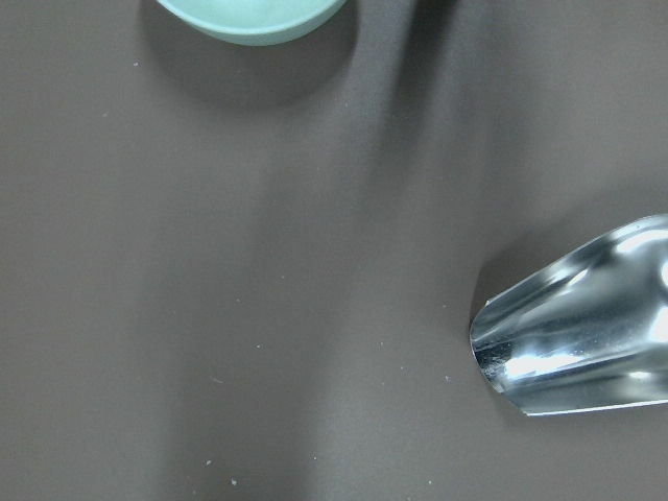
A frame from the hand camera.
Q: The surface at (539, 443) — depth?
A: ~291 millimeters
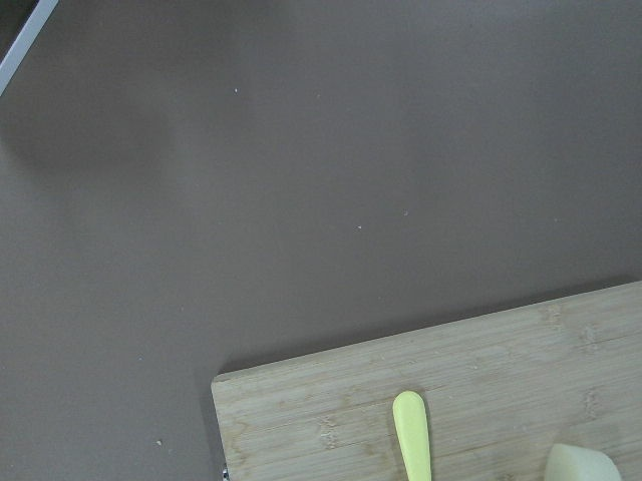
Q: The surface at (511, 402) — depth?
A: ~322 millimeters
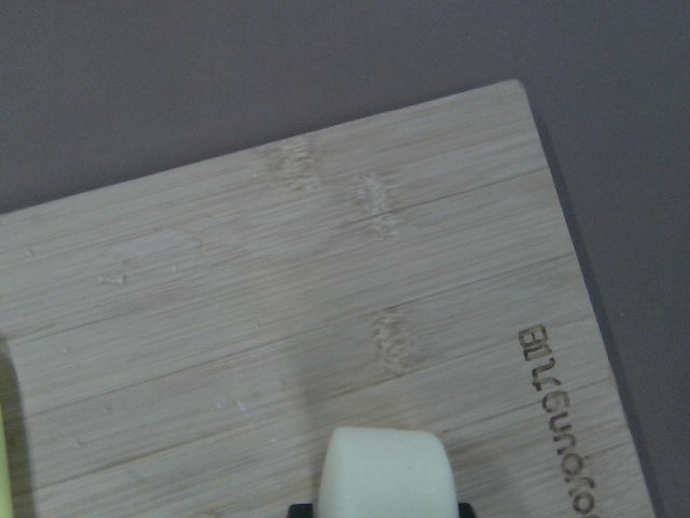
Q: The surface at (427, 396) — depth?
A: ~164 millimeters
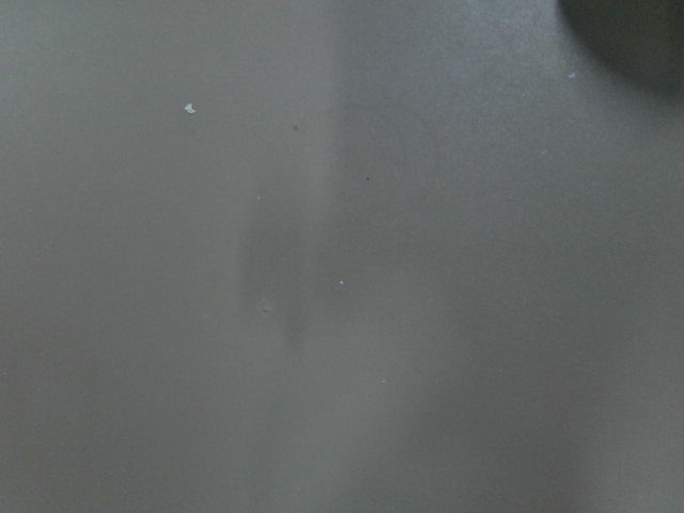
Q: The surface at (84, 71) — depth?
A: ~288 millimeters
